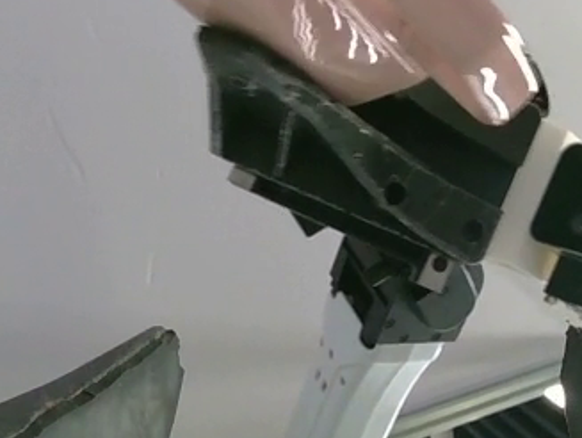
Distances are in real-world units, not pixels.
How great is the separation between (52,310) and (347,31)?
566mm

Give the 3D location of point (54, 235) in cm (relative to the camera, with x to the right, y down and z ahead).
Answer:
(-21.1, 1.6, 65.5)

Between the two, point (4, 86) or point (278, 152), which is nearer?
point (278, 152)

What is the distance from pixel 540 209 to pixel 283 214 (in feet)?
1.516

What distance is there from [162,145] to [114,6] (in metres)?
0.124

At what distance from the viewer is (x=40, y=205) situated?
64.5cm

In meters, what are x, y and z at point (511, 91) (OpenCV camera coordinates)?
(0.049, -0.028, 0.151)

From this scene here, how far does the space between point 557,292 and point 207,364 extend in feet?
1.724

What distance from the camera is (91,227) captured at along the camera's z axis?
0.661 m

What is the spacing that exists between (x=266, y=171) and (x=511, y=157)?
0.086 meters

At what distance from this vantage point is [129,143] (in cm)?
64.9

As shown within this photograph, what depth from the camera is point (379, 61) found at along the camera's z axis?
191 millimetres

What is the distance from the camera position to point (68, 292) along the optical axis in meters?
0.672

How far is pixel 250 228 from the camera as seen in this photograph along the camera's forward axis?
0.703m

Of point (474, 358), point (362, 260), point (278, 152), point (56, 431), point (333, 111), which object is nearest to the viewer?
point (56, 431)

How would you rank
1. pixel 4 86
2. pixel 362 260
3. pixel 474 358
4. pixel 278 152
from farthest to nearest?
pixel 474 358 → pixel 4 86 → pixel 362 260 → pixel 278 152

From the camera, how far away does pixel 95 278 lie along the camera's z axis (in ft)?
2.213

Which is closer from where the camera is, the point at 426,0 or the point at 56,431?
the point at 56,431

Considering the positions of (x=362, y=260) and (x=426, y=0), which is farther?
(x=362, y=260)

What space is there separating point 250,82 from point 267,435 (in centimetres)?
63.7

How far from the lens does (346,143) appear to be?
0.674ft

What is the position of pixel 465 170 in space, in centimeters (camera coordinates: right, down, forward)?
(6.1, -1.7, 24.1)

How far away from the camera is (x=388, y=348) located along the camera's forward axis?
381 mm
